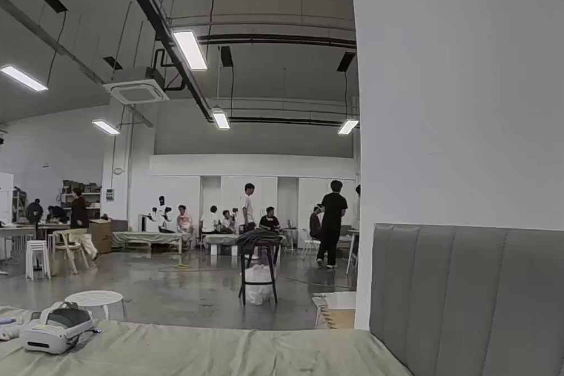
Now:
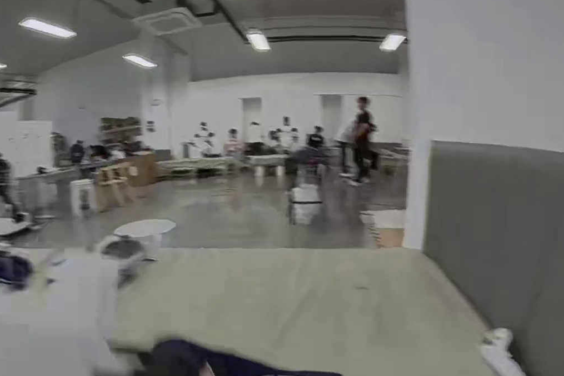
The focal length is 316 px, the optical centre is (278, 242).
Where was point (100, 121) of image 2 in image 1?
[62, 183]
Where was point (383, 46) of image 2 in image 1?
[340, 131]
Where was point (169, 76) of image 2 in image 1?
[132, 146]
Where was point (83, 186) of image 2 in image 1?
[37, 247]
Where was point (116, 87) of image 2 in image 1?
[81, 150]
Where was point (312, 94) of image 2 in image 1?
[269, 175]
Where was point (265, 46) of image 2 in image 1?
[227, 126]
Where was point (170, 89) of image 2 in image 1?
[133, 159]
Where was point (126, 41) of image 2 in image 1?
[96, 105]
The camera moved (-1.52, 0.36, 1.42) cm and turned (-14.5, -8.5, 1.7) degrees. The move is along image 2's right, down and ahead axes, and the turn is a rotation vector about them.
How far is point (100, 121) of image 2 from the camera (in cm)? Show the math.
Match in image 1: (62, 183)
Lens distortion: too large to triangulate
Depth: about 688.6 cm
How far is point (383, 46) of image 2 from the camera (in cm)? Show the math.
Match in image 1: (340, 131)
Lens distortion: too large to triangulate
Depth: about 623.0 cm
